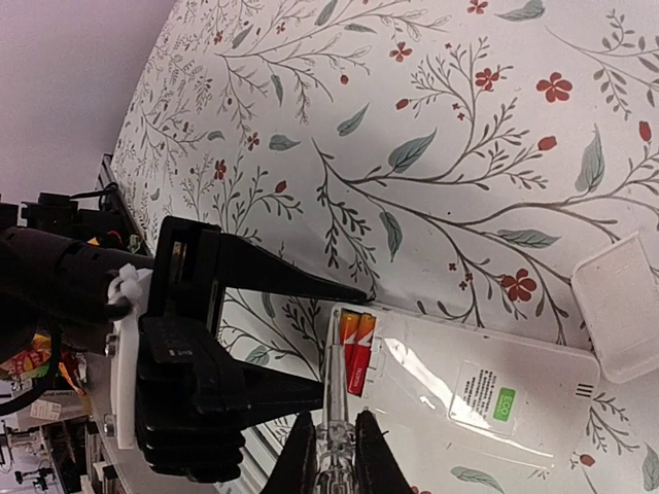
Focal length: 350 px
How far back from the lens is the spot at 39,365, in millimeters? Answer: 577 millimeters
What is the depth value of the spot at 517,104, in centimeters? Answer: 14.4 centimeters
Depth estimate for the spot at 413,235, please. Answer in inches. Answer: 6.9 inches
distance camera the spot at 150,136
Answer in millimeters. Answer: 401 millimeters
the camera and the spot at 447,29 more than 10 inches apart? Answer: no
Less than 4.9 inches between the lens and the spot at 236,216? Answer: no
